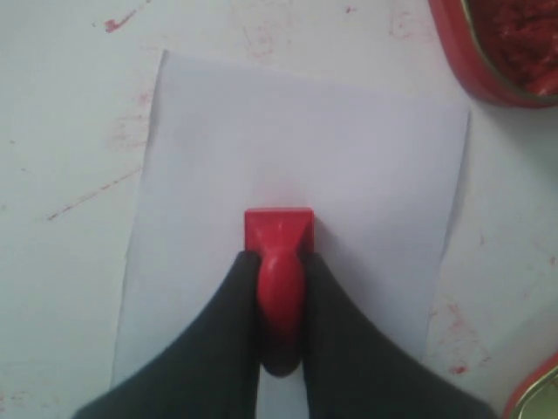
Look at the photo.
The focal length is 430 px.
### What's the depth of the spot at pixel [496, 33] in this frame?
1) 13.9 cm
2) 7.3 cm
1

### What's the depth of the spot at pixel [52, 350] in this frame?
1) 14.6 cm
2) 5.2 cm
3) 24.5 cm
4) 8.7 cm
1

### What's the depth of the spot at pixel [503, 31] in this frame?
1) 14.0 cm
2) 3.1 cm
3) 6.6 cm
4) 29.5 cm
1

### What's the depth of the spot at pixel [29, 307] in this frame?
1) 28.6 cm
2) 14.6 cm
2

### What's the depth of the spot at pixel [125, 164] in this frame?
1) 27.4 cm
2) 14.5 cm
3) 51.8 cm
2

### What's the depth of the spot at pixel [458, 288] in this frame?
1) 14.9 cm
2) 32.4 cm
1

